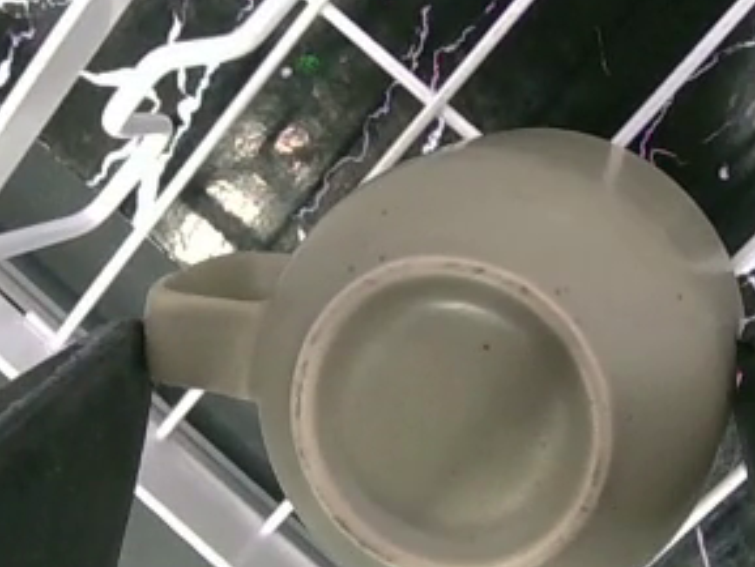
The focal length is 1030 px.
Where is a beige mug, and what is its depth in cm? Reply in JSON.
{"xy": [487, 359], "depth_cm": 12.0}
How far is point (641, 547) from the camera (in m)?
0.126
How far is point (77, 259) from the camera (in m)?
0.243
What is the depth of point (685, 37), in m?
0.202
